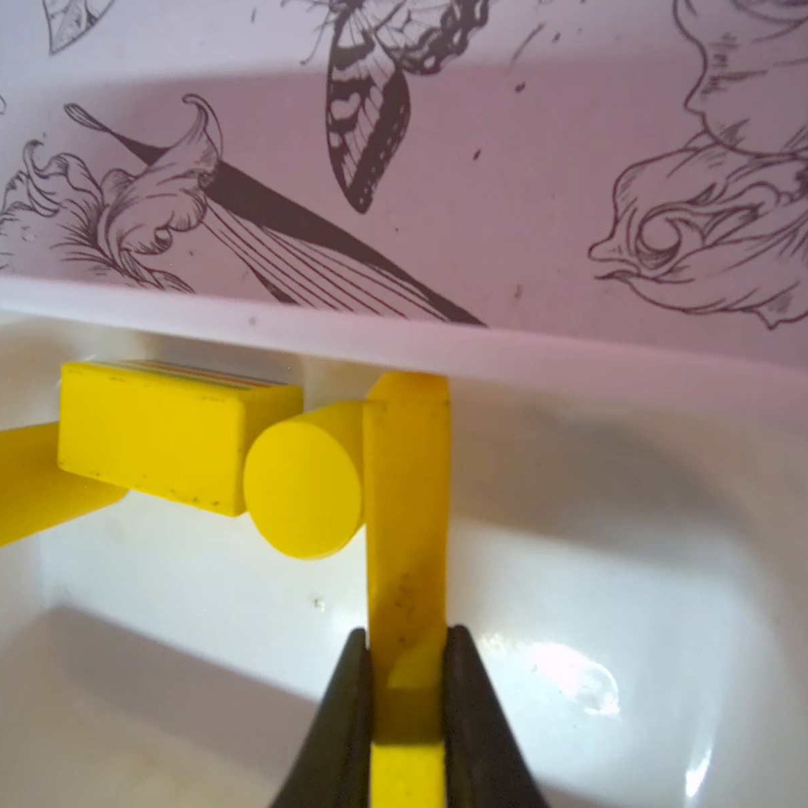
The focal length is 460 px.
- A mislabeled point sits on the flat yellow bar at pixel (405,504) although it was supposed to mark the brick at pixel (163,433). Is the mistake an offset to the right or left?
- right
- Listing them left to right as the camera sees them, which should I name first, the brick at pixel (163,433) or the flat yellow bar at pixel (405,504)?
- the brick
